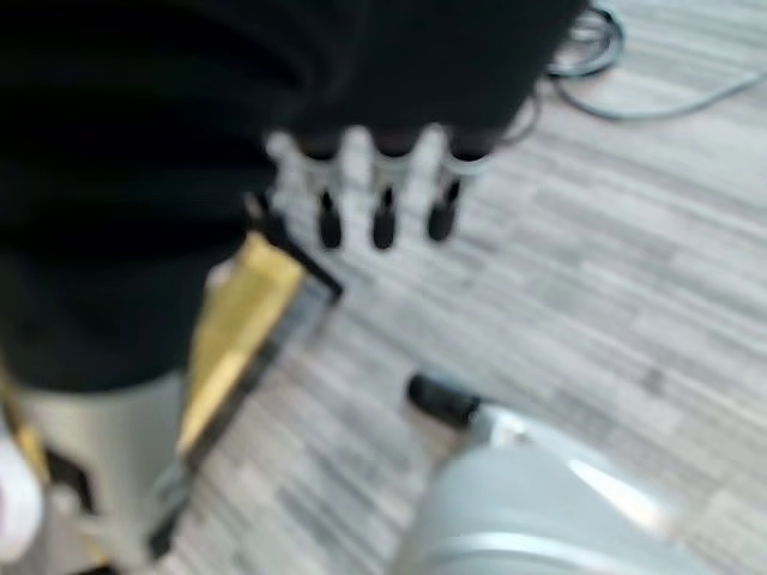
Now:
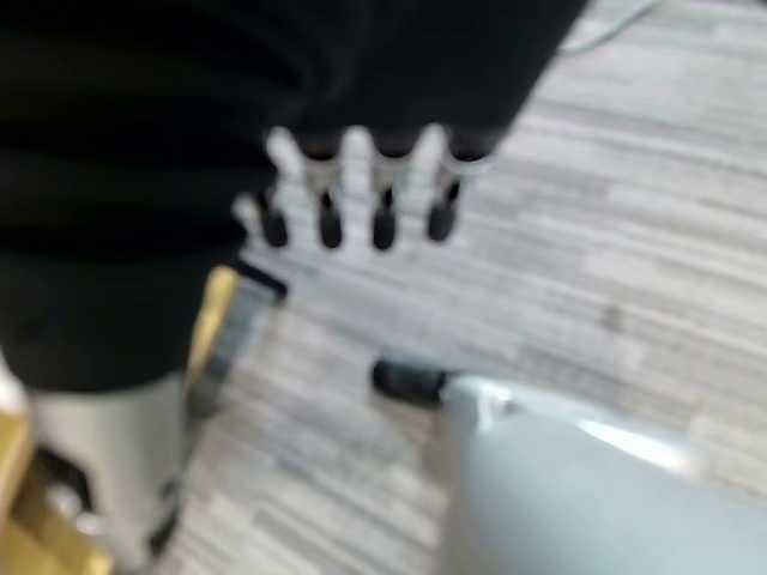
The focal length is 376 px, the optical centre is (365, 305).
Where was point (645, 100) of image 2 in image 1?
[726, 175]
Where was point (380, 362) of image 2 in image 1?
[417, 375]
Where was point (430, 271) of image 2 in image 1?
[482, 300]
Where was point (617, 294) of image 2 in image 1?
[664, 358]
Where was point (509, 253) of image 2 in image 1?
[563, 298]
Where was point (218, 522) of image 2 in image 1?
[243, 489]
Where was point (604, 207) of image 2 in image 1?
[666, 272]
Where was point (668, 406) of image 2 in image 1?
[693, 477]
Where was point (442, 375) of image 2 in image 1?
[476, 401]
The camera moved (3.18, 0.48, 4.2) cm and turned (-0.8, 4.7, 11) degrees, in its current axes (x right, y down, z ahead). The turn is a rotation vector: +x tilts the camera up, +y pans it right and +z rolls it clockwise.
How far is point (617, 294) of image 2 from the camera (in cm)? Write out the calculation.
In image 1: (664, 358)
Lens distortion: small
With the camera's turn undone = (664, 358) rotated by (0.8, -4.7, -11) degrees = (620, 298)
Shift in y = 298 - 294 = 4 px, too small to triangulate
Depth by eye ≈ 52.2 cm
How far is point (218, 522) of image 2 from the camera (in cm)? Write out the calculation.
In image 1: (243, 489)
Lens distortion: small
With the camera's turn undone = (243, 489) rotated by (0.8, -4.7, -11) degrees = (247, 511)
Shift in x = 247 - 218 = 29 px
Pixels from centre = 247 - 365 = -118 px
Depth = (focal length * move right - pixels from centre * move ahead) / shift = (376 * 3.18 - (-118) * 4.2) / 29 = (1195.68 - (-495.6)) / 29 = 1691.28 / 29 = 58.3 cm
